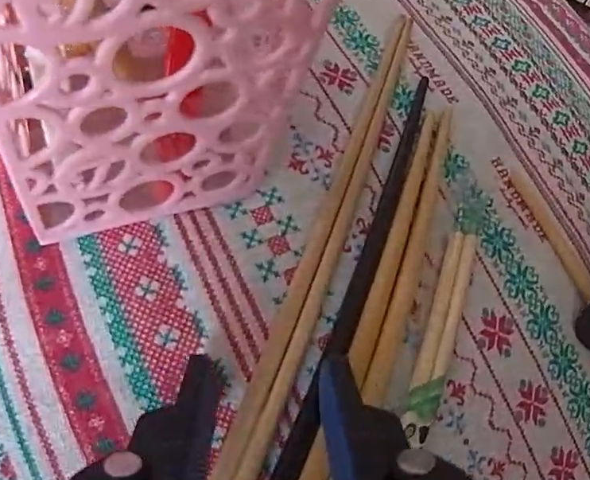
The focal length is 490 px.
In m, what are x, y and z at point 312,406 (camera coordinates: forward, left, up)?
(0.127, -0.005, -0.045)

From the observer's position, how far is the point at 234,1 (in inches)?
2.99

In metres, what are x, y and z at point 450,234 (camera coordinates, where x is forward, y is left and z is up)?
(0.166, -0.054, 0.002)

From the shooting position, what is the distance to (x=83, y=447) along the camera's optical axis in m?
0.106

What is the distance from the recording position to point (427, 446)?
0.131 metres

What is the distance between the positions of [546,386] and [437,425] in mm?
49

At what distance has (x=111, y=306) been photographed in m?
0.123

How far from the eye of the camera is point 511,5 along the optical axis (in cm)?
26.0

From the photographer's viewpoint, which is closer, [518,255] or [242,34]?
[242,34]

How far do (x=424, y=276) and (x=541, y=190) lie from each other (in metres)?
0.082

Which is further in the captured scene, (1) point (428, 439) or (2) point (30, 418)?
(1) point (428, 439)

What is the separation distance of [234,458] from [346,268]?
0.065 m

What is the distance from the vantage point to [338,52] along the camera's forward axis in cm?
19.2

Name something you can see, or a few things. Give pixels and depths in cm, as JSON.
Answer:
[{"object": "pink openwork basket", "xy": [128, 83], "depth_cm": 8.5}]

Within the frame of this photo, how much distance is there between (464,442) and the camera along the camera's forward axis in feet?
0.440

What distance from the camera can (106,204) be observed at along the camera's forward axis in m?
0.122

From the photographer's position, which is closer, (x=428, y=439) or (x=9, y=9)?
(x=9, y=9)
